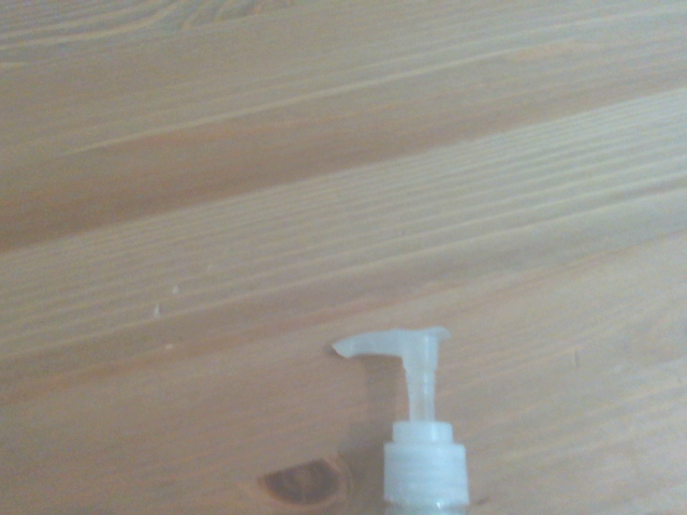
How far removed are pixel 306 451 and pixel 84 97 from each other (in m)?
0.17

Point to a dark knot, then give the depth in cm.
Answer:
(305, 483), 23.1 cm

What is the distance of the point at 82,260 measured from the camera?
0.26 metres

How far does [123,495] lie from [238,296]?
3.17 inches

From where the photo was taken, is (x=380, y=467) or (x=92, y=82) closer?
(x=380, y=467)

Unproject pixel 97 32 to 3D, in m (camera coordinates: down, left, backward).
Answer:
(-0.102, 0.106, -0.287)

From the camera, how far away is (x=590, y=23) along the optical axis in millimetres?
296

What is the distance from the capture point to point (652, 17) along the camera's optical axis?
29.6cm

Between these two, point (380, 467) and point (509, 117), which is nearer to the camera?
point (380, 467)

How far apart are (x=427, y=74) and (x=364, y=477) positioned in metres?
0.17

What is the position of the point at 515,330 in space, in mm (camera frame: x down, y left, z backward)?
(25, -67, -250)

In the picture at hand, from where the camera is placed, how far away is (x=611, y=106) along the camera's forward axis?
280mm

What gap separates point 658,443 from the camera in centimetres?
23.7

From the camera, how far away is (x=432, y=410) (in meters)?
0.24

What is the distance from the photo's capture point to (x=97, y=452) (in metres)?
0.23

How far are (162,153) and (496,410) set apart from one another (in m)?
0.17

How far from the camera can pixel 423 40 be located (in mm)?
292

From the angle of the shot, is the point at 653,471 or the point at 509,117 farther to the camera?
the point at 509,117

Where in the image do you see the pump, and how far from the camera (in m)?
(412,406), 0.239 m
